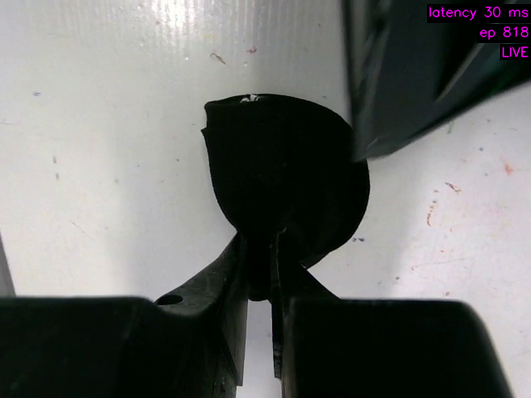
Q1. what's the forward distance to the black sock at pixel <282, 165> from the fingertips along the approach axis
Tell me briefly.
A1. 12 mm more.

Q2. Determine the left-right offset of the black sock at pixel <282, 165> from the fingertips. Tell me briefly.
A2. Just about 9 mm to the right.

